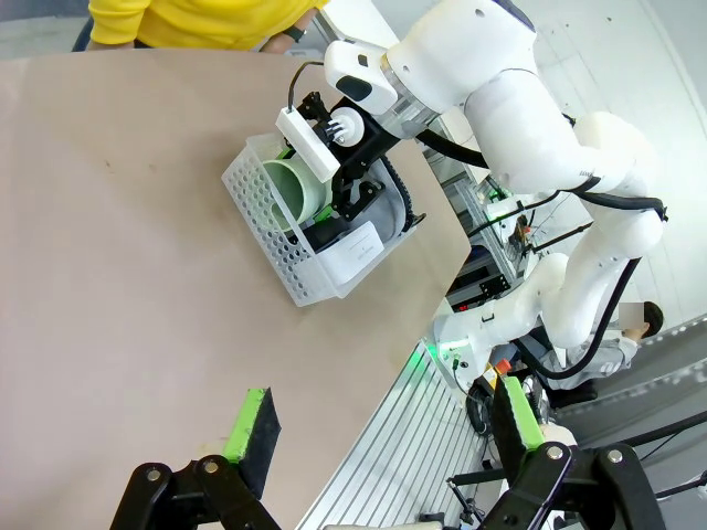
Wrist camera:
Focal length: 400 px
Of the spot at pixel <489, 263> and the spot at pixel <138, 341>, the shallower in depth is the spot at pixel <138, 341>.
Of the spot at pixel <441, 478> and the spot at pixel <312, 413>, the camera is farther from the spot at pixel <441, 478>.
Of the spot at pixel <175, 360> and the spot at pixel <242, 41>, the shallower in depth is the spot at pixel <175, 360>.
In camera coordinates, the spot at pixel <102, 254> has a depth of 0.321 meters.
